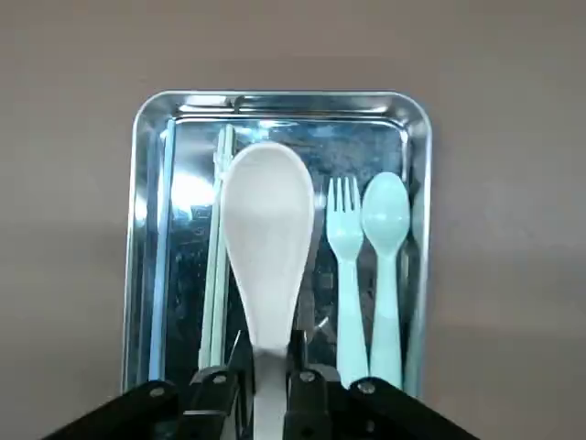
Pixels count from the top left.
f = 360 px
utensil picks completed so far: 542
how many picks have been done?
542 picks
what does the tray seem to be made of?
It looks like shiny metal, probably stainless steel.
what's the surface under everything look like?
Plain brownish-beige surface
Is the cream-white spoon seen at (267, 229) nearer the camera than the small light green spoon seen at (385, 237) is?
Yes.
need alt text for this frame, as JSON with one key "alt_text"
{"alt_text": "A black gripper holding a white spoon above a shiny metal tray with a pale green fork, spoon and chopsticks"}
